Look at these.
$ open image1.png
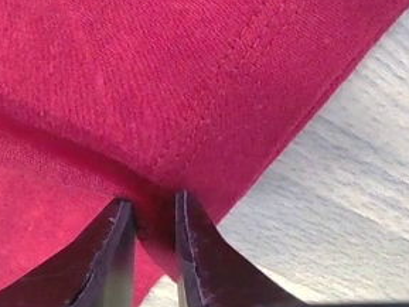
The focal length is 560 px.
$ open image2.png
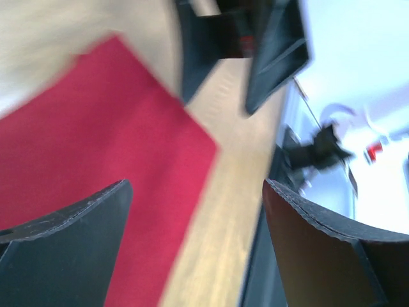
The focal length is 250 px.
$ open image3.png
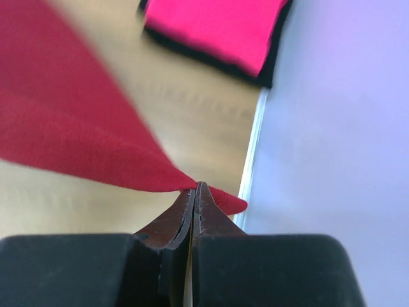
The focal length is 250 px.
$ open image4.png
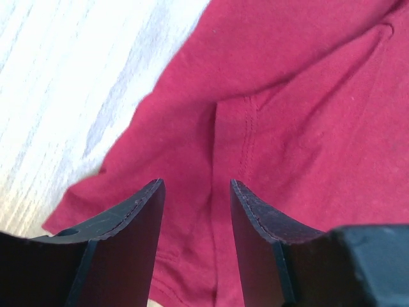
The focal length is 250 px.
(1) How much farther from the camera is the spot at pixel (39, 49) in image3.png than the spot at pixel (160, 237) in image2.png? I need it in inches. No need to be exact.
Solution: 3 in
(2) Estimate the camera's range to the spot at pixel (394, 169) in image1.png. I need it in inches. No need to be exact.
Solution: About 6 in
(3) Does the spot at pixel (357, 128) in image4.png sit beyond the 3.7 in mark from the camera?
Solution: Yes
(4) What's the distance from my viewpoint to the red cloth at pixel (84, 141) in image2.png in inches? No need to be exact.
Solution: About 10 in
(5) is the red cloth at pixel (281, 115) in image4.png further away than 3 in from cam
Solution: Yes
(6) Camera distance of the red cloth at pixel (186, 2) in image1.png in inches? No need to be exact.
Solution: About 5 in
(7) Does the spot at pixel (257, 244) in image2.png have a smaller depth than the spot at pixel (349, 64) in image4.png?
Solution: No
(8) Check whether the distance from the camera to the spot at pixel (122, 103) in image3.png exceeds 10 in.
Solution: Yes
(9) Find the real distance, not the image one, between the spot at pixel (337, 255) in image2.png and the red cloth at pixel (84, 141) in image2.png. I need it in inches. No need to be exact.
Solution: About 10 in
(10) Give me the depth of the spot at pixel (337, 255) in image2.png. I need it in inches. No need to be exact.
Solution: About 3 in
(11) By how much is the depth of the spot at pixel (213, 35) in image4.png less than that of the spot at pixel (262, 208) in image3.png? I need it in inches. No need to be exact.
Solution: 11 in
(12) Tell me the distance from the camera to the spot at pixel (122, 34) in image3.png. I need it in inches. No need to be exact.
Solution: About 17 in
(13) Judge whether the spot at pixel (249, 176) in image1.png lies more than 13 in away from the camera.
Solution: No
